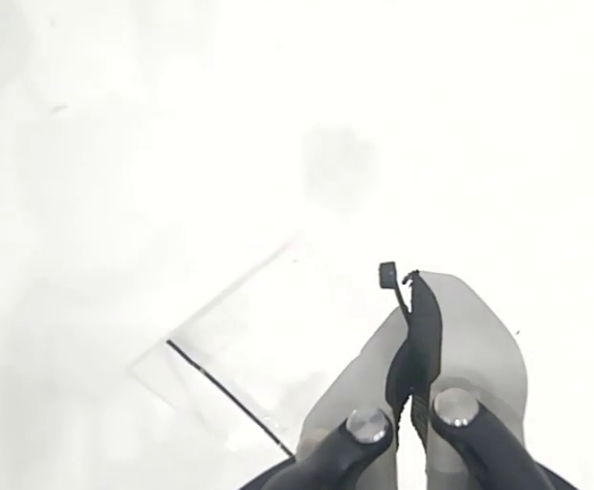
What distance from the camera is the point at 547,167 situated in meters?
0.224

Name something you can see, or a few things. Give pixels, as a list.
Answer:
- clear plastic sheet [222,346]

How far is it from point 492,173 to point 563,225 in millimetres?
56

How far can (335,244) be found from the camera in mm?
238

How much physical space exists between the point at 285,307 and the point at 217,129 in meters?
0.093

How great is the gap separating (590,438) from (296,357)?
0.216 metres

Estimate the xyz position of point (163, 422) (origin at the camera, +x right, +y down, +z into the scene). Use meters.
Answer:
(-0.069, 0.100, 0.254)

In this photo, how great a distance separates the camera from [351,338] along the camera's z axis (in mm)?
244

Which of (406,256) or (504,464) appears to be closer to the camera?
(504,464)

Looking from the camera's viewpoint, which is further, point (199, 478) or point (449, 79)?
point (199, 478)

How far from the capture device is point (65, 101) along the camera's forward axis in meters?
0.235

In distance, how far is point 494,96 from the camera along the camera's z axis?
0.222 metres

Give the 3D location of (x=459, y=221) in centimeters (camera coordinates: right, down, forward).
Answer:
(9.3, -1.4, 23.3)

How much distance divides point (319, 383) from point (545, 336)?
0.473 ft

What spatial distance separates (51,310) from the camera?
248 mm

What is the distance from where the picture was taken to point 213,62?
0.229 metres

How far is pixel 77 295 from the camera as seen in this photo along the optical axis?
246 mm
